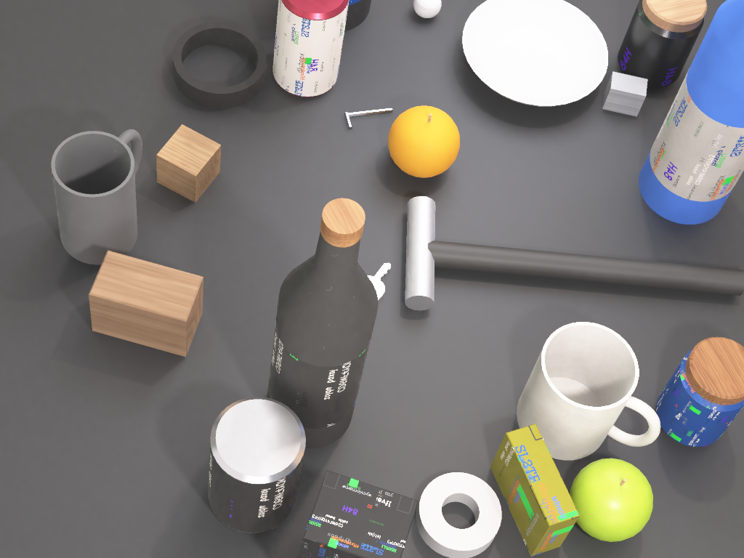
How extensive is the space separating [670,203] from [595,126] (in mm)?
126

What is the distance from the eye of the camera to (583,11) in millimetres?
1507

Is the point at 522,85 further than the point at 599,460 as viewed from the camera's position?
Yes

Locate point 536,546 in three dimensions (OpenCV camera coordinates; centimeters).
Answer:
(13.6, 22.1, 115.2)

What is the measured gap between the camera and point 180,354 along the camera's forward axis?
122.8cm

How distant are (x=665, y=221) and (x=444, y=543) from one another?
0.421 meters

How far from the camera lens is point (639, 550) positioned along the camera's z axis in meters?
1.186

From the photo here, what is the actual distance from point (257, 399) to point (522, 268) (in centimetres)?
32.5

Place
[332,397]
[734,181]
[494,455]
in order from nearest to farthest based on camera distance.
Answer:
[332,397] < [494,455] < [734,181]

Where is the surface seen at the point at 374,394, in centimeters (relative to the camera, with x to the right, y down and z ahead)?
(0.2, 10.2, 123.4)

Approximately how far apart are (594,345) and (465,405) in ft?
0.417

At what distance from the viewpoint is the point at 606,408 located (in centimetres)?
114.0

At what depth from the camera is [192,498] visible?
3.816 feet

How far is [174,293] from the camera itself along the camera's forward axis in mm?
1189

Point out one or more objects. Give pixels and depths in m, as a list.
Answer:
- box (534,490): 1.126 m

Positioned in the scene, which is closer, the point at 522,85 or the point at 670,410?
the point at 670,410

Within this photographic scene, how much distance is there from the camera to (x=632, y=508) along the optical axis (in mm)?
1141

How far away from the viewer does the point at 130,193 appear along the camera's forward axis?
1.212m
